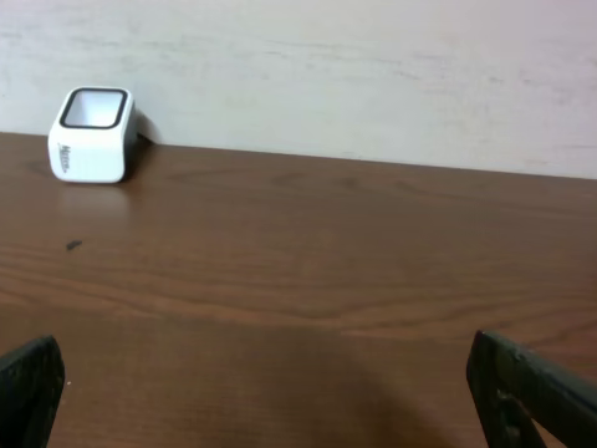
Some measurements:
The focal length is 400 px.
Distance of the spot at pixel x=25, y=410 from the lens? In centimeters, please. about 8.0 cm
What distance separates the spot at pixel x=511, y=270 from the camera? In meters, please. about 0.422 m
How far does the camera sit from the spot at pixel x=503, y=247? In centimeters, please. about 45.7 cm
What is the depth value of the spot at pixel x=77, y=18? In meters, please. about 0.502 m
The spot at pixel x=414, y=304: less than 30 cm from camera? no
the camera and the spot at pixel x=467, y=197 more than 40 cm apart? yes
